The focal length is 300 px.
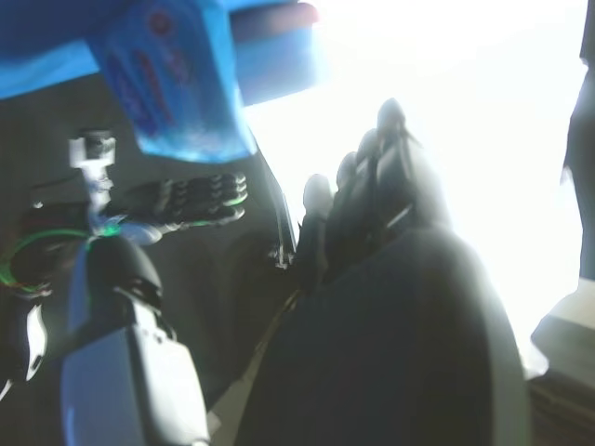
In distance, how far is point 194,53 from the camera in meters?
0.128
